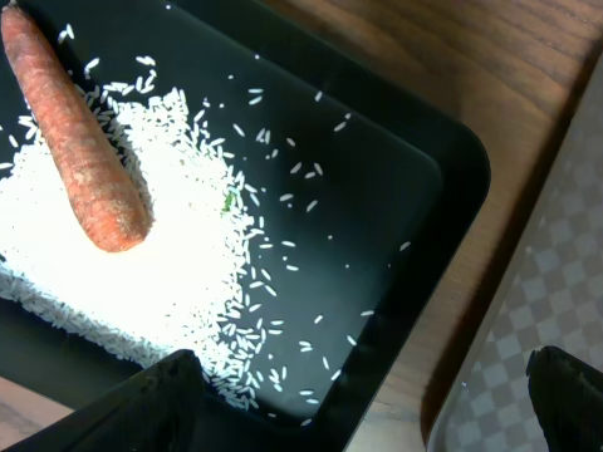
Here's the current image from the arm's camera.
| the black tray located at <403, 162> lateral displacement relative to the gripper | Right: 2.2 cm |
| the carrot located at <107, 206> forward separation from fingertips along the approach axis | 9.1 cm |
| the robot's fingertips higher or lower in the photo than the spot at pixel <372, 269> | Lower |
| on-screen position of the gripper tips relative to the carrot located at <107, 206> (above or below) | Below |
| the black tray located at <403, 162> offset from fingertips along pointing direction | 14.1 cm |
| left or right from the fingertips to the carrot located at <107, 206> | Left |
